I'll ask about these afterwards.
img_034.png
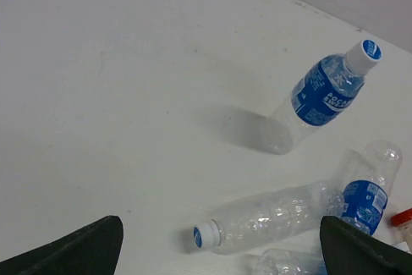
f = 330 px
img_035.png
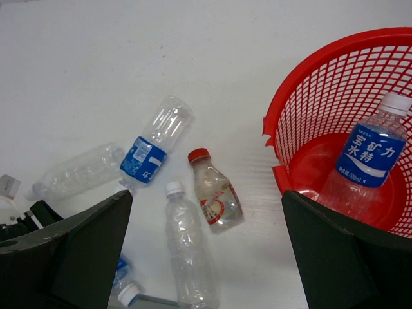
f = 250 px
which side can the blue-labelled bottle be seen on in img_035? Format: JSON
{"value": "left"}
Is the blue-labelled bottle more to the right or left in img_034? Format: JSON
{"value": "right"}
